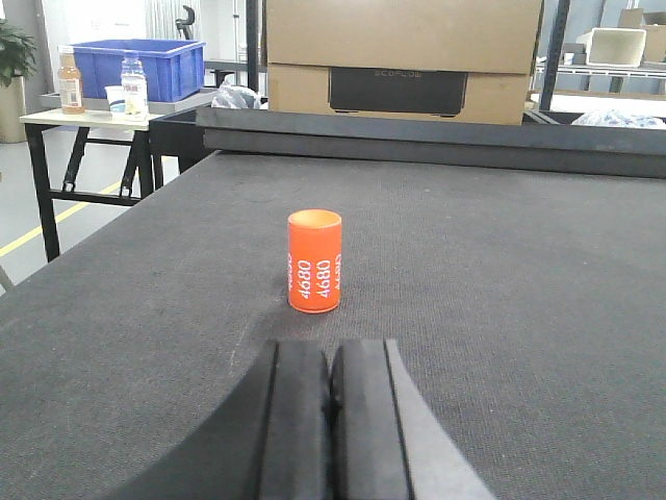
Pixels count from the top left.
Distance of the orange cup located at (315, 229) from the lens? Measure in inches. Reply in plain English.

Seen from the camera, the orange cup located at (315, 229) lies at a depth of 16.0 inches.

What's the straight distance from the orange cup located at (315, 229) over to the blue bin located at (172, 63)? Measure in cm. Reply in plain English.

The orange cup located at (315, 229) and the blue bin located at (172, 63) sit about 128.6 centimetres from each other.

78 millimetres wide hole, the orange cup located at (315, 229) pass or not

Yes.

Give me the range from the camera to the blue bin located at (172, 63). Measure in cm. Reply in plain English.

Along the camera's viewing axis, the blue bin located at (172, 63) is 151.4 centimetres out.

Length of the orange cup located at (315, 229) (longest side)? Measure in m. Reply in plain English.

Judging from the image, the orange cup located at (315, 229) is about 0.087 metres long.

